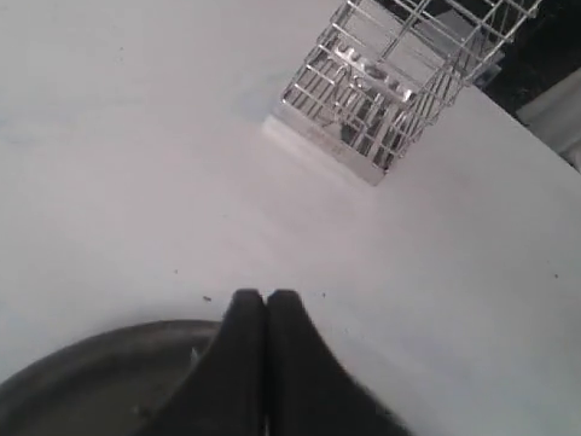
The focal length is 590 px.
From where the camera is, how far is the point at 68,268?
27.6cm

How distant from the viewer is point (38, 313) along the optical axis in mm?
258

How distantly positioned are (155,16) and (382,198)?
8.73 inches

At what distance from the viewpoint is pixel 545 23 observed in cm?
331.3

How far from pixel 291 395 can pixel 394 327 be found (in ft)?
0.947

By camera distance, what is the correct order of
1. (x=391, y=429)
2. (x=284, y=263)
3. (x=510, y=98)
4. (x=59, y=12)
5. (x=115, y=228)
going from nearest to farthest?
(x=391, y=429) → (x=115, y=228) → (x=284, y=263) → (x=59, y=12) → (x=510, y=98)

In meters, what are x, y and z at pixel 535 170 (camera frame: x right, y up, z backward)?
(0.239, 0.047, -0.597)

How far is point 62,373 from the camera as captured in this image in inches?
9.29

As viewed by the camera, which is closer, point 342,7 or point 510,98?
point 342,7

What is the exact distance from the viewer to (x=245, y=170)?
37.9cm

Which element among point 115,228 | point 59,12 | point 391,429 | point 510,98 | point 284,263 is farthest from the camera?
point 510,98

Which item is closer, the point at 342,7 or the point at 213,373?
the point at 213,373

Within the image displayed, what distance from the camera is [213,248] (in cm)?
32.5

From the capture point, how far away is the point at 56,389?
0.764 ft

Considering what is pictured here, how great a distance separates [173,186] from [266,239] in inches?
2.47

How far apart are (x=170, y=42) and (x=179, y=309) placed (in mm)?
226

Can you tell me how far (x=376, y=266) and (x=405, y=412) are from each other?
0.305ft

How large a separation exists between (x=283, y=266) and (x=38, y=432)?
15.8 cm

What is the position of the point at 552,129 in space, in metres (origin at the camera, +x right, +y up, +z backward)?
(0.928, 0.316, -2.163)

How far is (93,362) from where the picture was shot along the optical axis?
0.240m

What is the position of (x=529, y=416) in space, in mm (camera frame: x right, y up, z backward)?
(141, -117, -374)

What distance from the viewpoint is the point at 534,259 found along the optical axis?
0.492 m

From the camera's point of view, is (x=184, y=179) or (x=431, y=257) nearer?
(x=184, y=179)
